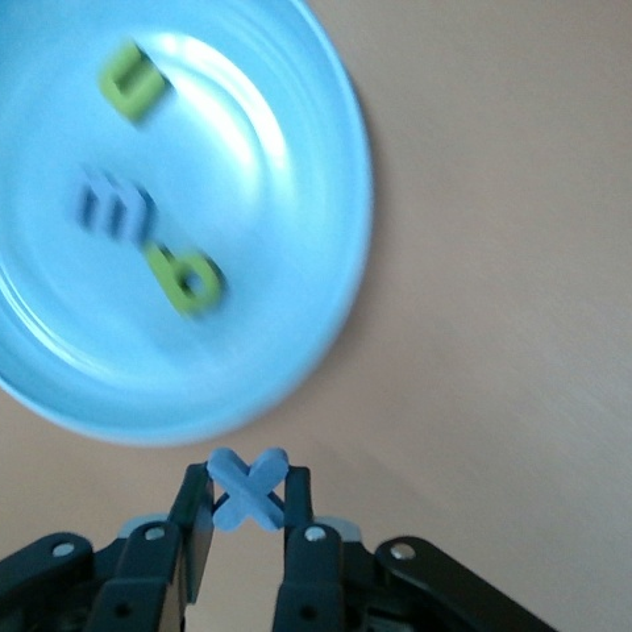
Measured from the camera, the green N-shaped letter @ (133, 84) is 20.3 centimetres away.
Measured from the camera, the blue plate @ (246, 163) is 20.2 centimetres away.
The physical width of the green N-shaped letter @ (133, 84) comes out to 2.5 centimetres.
